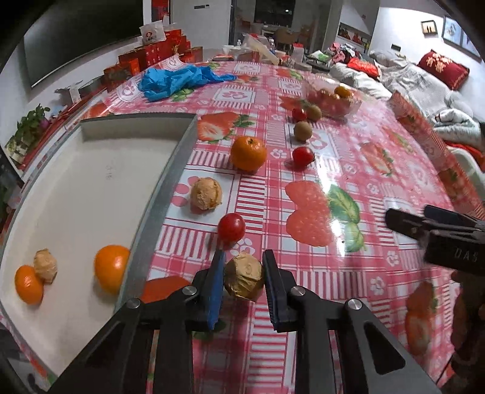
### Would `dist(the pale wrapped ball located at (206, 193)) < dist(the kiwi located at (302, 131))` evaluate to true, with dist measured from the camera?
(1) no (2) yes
(2) yes

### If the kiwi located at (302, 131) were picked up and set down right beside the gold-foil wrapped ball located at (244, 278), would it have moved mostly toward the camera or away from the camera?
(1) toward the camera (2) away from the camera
(1) toward the camera

